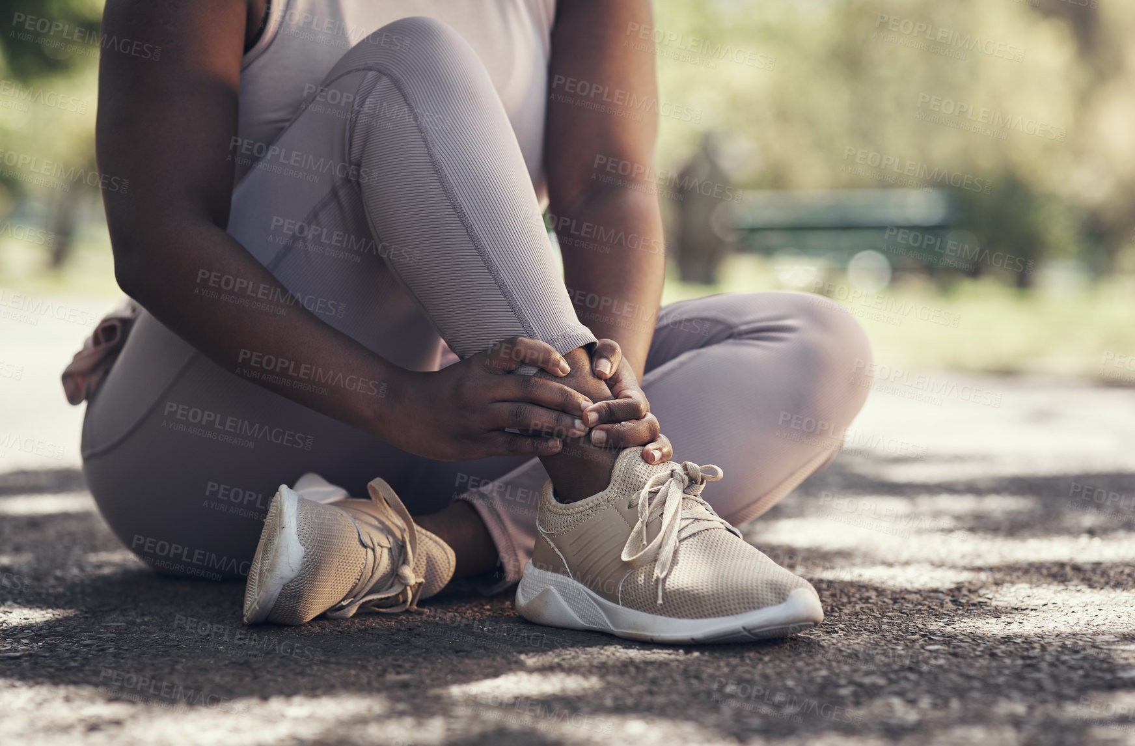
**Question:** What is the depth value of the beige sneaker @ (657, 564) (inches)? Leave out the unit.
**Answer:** 50.4

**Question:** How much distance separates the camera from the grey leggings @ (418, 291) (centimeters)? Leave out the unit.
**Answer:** 134.2

